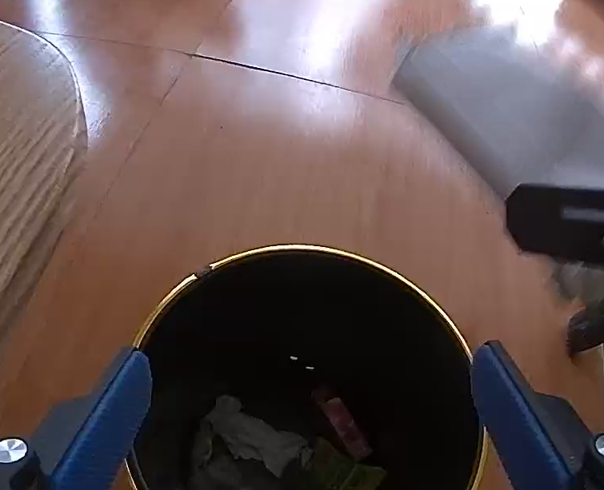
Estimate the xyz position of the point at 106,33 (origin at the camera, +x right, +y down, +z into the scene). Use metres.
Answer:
(-0.419, -0.446, 0.915)

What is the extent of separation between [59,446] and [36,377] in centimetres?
53.0

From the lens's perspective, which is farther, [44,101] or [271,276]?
[271,276]

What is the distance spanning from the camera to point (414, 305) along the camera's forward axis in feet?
1.179

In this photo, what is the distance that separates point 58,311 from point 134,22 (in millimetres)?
687

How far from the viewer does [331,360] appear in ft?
1.567

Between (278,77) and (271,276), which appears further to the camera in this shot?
(278,77)

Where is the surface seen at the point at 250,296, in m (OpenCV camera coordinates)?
(-0.041, 0.041, 0.387)

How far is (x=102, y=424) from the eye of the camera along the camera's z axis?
0.277ft

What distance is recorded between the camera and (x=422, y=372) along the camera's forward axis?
15.19 inches

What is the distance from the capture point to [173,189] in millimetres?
700

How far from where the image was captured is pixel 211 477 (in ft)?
1.463

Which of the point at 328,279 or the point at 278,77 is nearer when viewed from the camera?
the point at 328,279

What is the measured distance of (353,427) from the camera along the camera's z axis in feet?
1.584

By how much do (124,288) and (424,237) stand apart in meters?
0.431

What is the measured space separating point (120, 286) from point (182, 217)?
0.449ft

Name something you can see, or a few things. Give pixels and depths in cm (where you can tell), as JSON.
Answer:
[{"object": "red wrapper", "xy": [342, 419], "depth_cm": 48.6}, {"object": "grey mat", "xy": [529, 111]}]

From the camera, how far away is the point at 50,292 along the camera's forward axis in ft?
1.884
